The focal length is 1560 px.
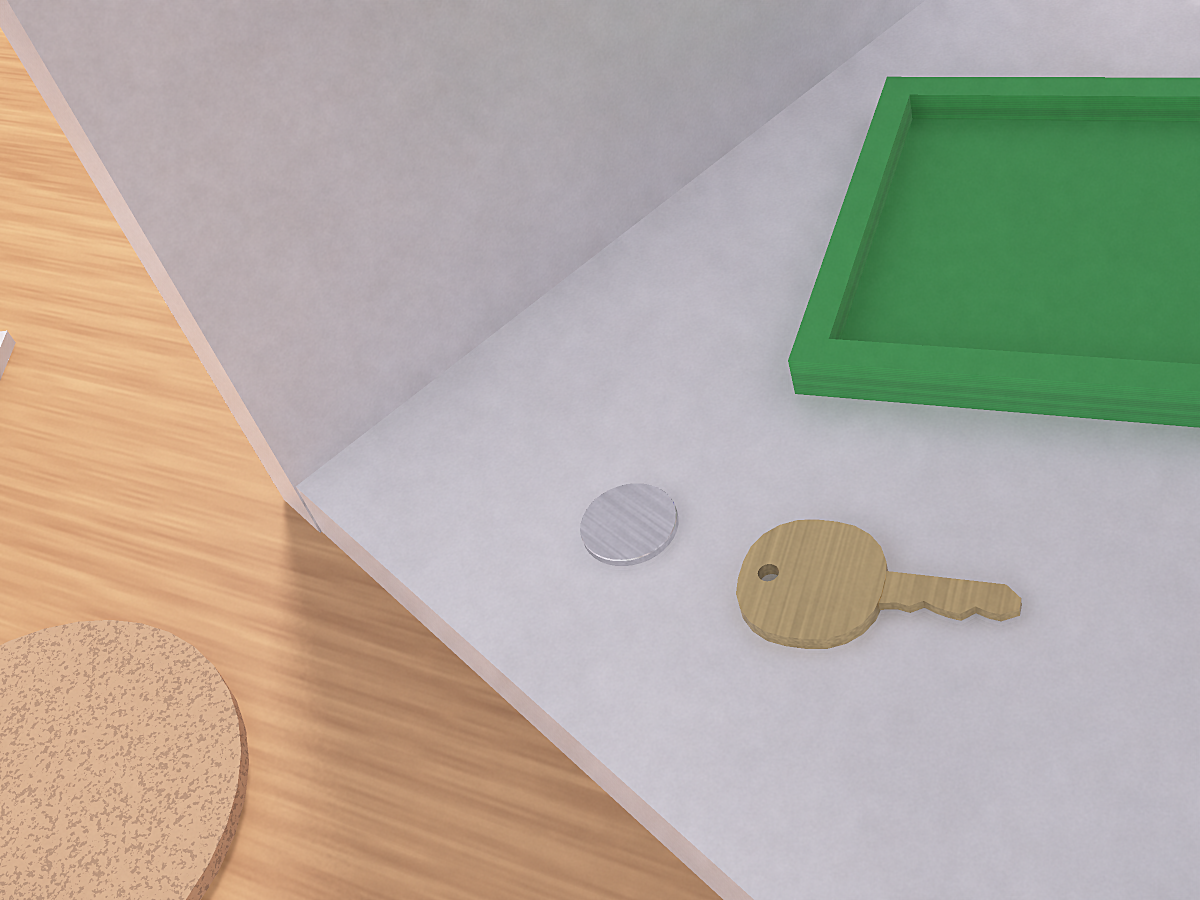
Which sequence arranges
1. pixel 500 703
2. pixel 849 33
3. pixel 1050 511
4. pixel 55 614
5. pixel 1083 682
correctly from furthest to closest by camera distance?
pixel 849 33
pixel 55 614
pixel 500 703
pixel 1050 511
pixel 1083 682

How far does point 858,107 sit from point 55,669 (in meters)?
0.228

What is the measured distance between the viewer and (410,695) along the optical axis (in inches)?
12.45

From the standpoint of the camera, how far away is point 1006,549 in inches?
11.26

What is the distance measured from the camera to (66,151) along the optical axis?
1.601ft

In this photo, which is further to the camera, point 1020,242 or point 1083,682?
point 1020,242

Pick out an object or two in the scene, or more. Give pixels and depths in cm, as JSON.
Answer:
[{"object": "coin", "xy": [629, 524], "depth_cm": 30.9}]

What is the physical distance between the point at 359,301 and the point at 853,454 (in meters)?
0.108

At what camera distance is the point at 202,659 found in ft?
1.084

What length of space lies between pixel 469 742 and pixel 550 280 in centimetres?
11.3

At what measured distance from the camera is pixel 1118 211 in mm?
333

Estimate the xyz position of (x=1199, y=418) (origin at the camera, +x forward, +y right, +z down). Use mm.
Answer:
(292, 112, -6)

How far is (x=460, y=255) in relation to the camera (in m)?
0.341

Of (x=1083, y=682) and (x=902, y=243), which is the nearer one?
(x=1083, y=682)

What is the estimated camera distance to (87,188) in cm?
47.1

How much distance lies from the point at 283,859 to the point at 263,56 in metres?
0.151

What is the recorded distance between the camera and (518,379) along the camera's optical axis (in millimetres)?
347

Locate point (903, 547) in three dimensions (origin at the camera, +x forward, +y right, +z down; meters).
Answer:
(0.292, 0.057, 0.018)
